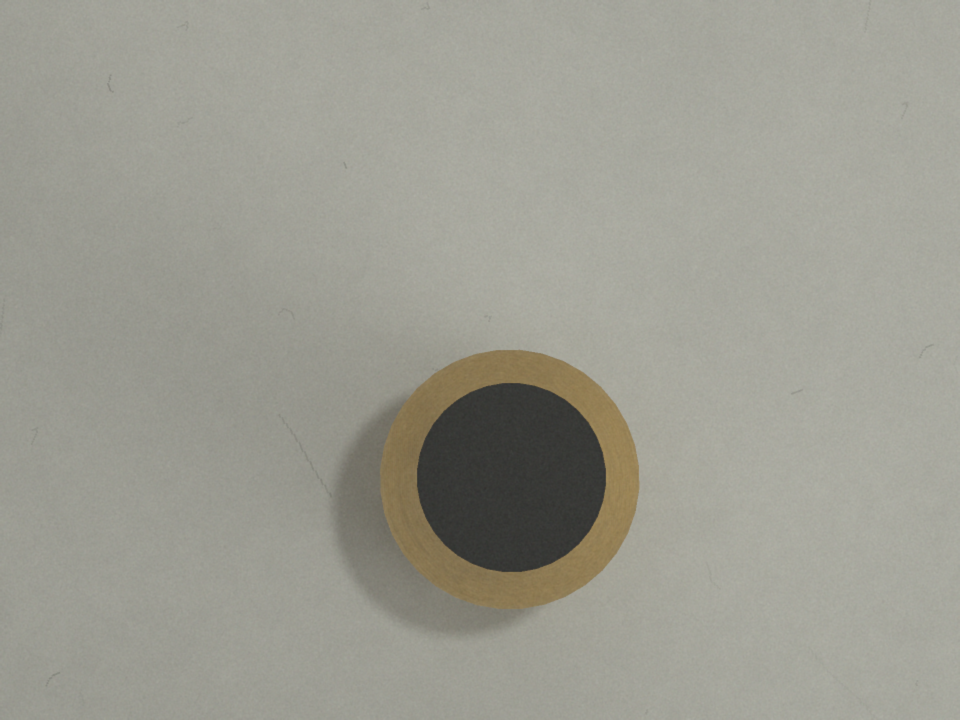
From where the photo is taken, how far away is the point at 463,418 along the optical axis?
0.459 meters

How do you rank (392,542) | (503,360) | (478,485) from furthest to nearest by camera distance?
(392,542) > (503,360) > (478,485)

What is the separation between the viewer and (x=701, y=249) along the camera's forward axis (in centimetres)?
57.8

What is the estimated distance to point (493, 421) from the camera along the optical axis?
45.9cm

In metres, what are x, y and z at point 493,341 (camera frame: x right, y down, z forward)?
(0.003, -0.004, 0.577)

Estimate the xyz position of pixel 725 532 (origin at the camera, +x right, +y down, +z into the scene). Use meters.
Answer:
(0.049, 0.034, 0.575)

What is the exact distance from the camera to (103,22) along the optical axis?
0.580 metres

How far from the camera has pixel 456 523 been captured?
1.504 ft

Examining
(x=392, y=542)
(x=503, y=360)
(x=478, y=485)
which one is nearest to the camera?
(x=478, y=485)

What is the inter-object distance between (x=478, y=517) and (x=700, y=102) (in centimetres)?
15.0

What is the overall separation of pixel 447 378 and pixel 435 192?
96mm

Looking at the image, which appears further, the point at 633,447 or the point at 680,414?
the point at 680,414

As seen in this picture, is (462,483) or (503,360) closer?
(462,483)

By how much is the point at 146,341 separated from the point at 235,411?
2.3 centimetres

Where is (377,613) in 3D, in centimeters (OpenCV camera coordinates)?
(-2.0, 5.0, 57.5)

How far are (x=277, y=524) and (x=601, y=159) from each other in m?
0.097

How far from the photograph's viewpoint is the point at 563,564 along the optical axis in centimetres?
48.0

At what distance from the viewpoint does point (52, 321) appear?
578mm

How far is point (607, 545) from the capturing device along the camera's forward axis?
0.488 metres

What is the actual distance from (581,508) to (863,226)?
0.143 m

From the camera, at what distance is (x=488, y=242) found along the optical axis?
57.8 cm

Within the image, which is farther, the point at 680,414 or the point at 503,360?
the point at 680,414
